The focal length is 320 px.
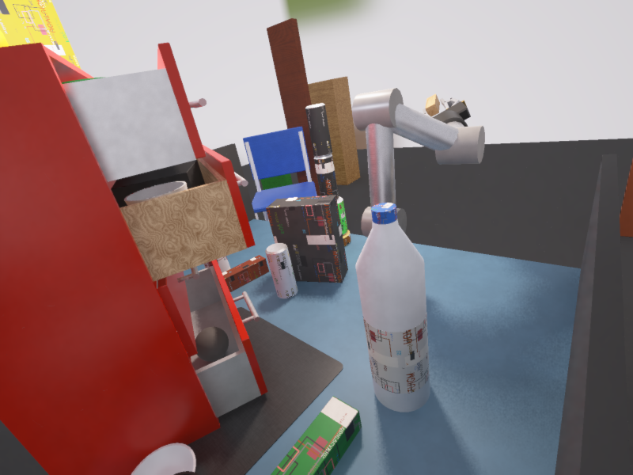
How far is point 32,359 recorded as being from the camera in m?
0.367

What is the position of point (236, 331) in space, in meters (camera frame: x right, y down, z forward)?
(-0.137, 0.160, 0.551)

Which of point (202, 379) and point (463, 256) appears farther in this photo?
point (463, 256)

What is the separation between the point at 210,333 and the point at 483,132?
2.099ft

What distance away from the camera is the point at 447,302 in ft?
2.243

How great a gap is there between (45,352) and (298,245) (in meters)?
0.525

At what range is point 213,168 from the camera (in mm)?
504

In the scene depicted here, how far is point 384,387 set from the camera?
474 mm

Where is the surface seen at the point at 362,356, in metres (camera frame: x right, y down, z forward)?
(0.085, 0.218, 0.591)

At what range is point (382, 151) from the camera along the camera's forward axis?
0.611 metres

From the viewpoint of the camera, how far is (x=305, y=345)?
64.1 cm

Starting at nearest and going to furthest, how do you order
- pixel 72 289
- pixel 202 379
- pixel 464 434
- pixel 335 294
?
pixel 72 289 < pixel 464 434 < pixel 202 379 < pixel 335 294

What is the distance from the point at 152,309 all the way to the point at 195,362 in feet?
0.921

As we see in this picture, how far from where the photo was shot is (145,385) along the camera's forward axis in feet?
1.427

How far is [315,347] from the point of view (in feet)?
2.075

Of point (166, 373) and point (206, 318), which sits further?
point (206, 318)

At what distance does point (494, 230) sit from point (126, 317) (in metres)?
2.282

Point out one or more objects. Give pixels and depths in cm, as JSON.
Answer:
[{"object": "bottle", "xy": [394, 313], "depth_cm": 40.4}, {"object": "can", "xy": [319, 130], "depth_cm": 86.0}]
